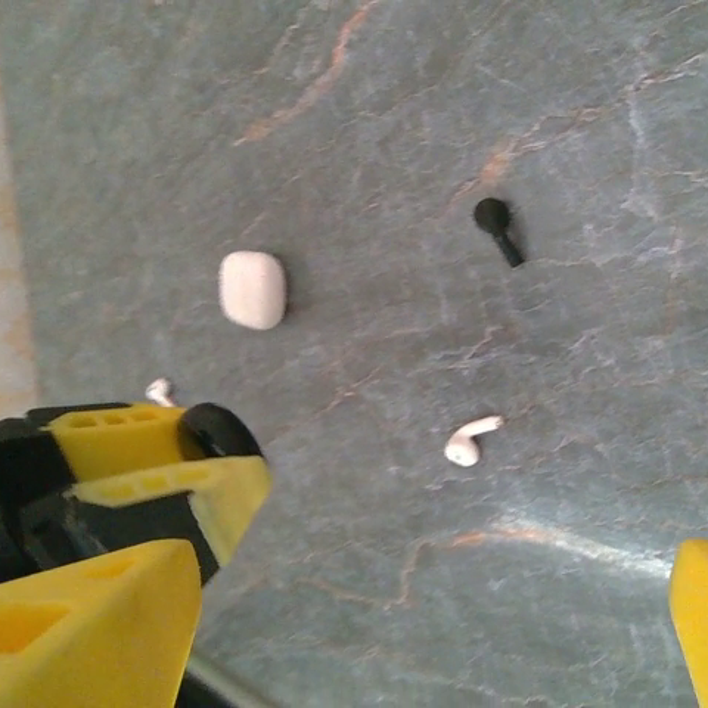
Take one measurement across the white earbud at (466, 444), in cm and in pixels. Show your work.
True size ~ 2.7 cm
Edge pixels: (454, 464), (484, 418)
Apparent size = sqrt((484 - 454)**2 + (464 - 418)**2) = 55 px
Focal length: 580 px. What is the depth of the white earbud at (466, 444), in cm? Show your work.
Distance = focal length * true size / apparent size = 580 * 2.7 / 55 = 28.5 cm
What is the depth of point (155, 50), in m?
0.390
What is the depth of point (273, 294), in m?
0.332
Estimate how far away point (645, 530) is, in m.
0.236
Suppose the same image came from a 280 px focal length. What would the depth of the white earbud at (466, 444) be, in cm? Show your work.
Distance = focal length * true size / apparent size = 280 * 2.7 / 55 = 13.7 cm
